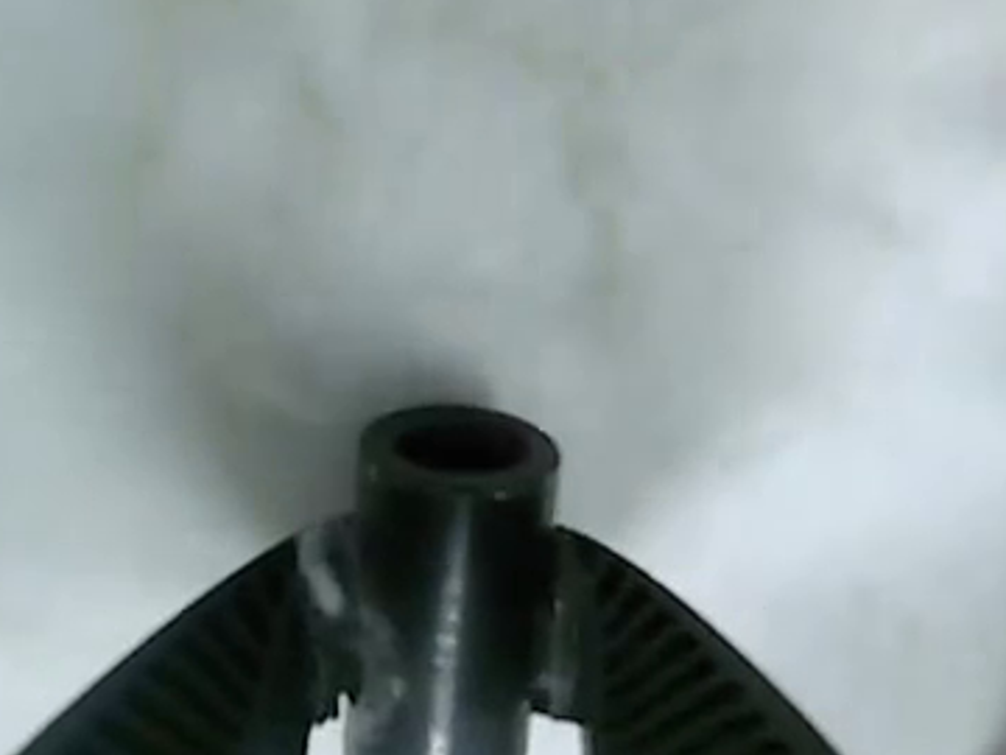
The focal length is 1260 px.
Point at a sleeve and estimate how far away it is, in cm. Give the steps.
Position in the image: (451, 664)
Endpoints: (317, 619), (554, 605)
Size in the image = √((554 - 317)² + (619 - 605)²) = 237 px
Actual size ≈ 2.3 cm
Distance = focal length × actual size / size in the image = 1260 × 2.3 / 237 = 12.2 cm
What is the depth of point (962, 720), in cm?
15.8
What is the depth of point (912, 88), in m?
0.129
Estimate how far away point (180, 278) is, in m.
0.131
